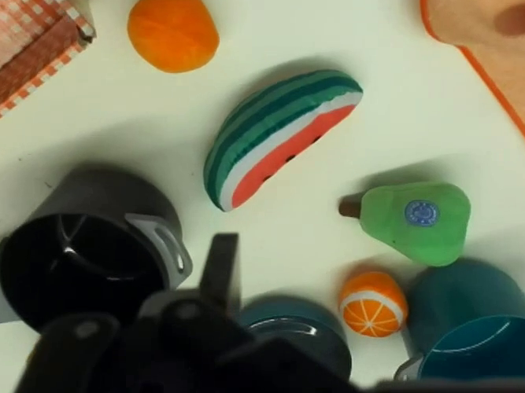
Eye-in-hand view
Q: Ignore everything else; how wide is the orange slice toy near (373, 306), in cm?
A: I'd estimate 5.4 centimetres.
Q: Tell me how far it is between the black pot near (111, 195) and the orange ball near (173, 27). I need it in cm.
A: I get 12.0 centimetres.
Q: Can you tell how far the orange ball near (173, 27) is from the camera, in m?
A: The camera is 0.355 metres from the orange ball near (173, 27).
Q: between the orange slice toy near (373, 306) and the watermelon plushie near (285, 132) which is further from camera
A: The orange slice toy lies farther out.
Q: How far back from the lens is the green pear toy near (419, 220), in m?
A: About 0.415 metres.
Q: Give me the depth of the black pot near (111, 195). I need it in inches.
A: Approximately 15.3 inches.
